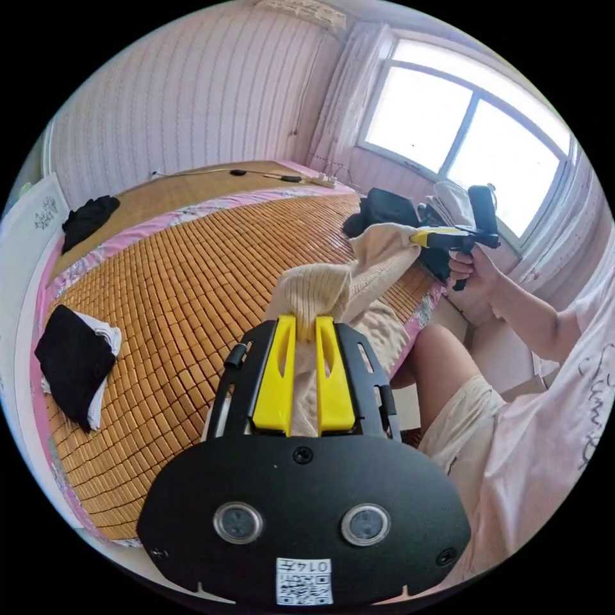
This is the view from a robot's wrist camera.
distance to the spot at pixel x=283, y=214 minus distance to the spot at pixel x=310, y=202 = -5.9 in
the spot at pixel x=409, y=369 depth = 21.6 in
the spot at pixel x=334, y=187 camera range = 47.5 in
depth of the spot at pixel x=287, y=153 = 60.8 in
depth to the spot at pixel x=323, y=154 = 63.7 in
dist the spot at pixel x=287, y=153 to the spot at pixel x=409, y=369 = 90.9 in
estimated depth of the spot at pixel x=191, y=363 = 12.9 in
